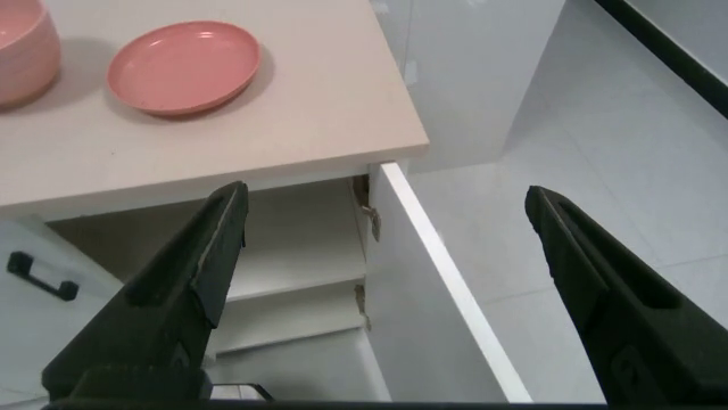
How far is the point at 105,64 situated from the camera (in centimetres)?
45.1

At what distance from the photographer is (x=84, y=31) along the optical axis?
1.617 feet

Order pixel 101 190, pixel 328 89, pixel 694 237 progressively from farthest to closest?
pixel 694 237 → pixel 328 89 → pixel 101 190

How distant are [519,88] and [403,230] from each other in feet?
3.206

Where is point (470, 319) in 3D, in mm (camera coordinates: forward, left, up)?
(306, -89, -96)

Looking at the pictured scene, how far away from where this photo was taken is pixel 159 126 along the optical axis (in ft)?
1.275

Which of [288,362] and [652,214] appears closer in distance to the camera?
[288,362]

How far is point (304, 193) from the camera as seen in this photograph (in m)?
0.789

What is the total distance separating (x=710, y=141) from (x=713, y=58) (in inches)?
15.10

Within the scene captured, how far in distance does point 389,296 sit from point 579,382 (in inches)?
29.72

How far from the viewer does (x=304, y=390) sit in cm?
93.1

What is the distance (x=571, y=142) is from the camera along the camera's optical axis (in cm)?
142.3

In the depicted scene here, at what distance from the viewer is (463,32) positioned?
37.67 inches

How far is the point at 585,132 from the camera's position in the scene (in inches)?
57.10

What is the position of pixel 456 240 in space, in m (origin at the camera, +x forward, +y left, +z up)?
(1.180, -0.299, -0.121)

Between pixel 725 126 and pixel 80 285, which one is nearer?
pixel 80 285

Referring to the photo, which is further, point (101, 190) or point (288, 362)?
point (288, 362)

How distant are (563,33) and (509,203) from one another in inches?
41.79

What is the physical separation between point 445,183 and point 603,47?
3.773 feet

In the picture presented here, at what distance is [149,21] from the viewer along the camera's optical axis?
1.682ft

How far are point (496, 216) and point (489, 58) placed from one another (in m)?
0.498

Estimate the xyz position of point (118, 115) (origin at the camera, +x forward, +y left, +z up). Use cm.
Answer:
(39.7, 26.2, 9.4)

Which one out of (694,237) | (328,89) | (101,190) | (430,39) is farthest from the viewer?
(694,237)
